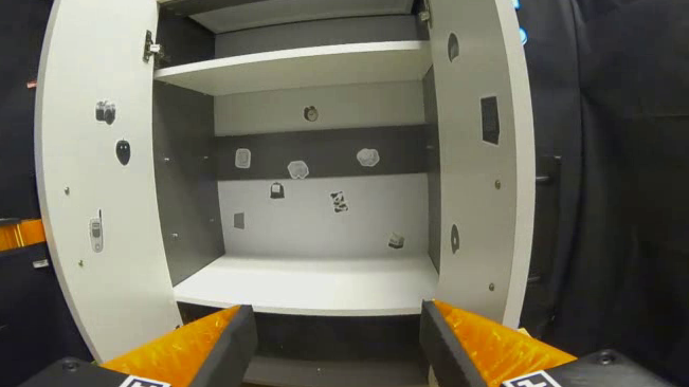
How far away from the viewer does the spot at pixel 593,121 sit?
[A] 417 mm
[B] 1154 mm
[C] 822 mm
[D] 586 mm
C
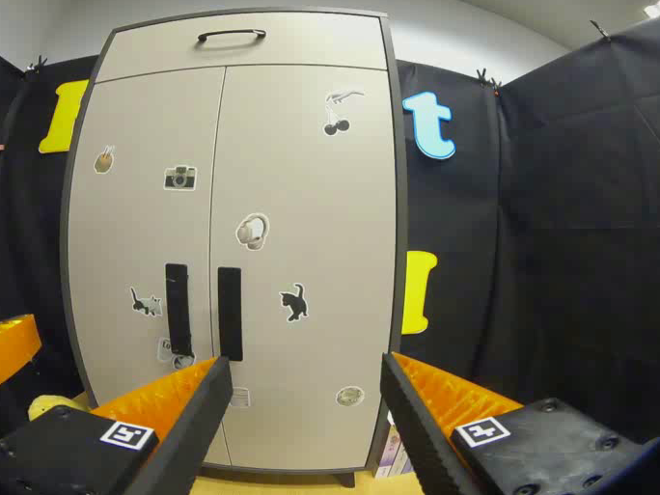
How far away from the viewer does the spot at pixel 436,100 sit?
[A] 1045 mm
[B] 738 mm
A
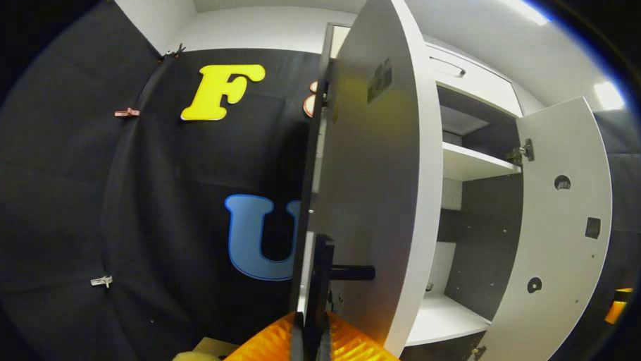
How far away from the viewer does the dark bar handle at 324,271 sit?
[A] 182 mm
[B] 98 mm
B
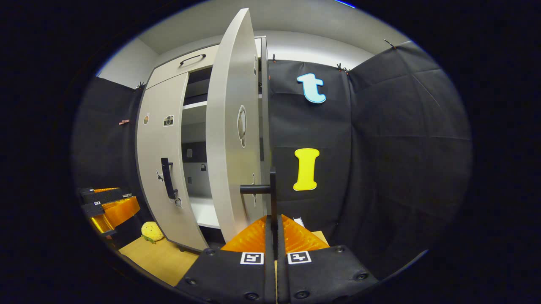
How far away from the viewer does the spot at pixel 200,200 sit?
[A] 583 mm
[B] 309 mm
A
